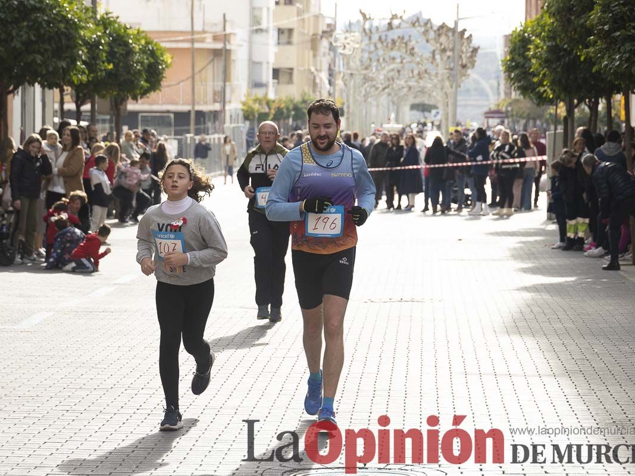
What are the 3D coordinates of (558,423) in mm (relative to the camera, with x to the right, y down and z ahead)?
(1336, 1031, 7341)

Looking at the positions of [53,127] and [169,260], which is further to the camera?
[53,127]

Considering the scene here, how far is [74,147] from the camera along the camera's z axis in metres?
18.4

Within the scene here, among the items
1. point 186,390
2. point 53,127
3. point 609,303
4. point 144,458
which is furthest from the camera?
point 53,127

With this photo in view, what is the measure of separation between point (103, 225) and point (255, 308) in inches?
266

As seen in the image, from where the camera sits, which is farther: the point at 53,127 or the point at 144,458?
the point at 53,127

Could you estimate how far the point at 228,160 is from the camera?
159 ft

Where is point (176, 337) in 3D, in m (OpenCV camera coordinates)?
(-0.79, 0.56, 7.44)

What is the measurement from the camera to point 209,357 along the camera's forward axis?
25.7 feet

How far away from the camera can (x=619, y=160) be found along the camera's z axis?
711 inches

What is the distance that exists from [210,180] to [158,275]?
699mm

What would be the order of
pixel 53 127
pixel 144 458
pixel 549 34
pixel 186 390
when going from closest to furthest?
pixel 144 458 < pixel 186 390 < pixel 549 34 < pixel 53 127

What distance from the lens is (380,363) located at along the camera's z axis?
9489 mm

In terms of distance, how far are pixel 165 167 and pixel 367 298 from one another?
21.3 feet

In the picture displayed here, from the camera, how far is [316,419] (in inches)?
296

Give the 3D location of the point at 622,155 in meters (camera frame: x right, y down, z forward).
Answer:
(4.19, -1.13, 18.16)

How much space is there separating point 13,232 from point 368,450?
1156 centimetres

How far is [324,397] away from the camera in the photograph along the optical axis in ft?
23.9

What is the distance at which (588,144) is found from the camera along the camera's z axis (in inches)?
804

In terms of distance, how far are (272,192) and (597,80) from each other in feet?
48.8

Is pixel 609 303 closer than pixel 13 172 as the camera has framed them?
Yes

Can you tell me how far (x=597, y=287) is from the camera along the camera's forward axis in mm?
14599

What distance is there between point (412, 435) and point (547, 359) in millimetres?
2850
